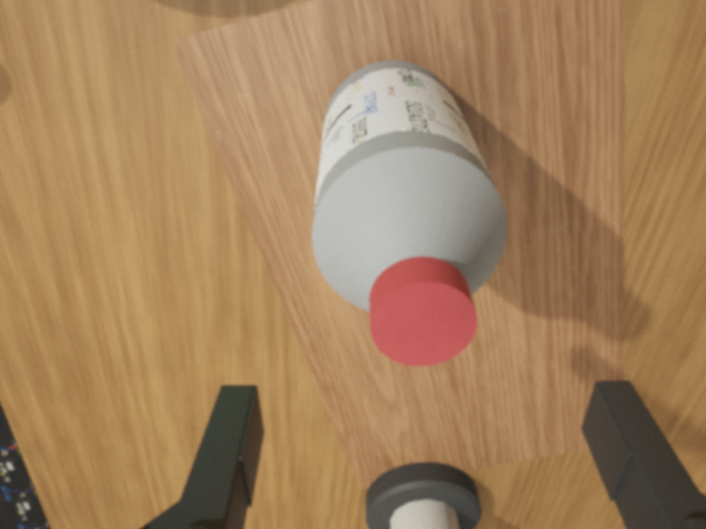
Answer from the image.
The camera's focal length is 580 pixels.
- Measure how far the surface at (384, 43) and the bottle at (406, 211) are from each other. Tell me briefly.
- About 12.9 centimeters.
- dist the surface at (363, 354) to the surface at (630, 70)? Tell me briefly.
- That's roughly 21.8 centimeters.
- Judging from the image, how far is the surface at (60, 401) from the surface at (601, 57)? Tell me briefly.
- The distance is about 38.6 centimeters.
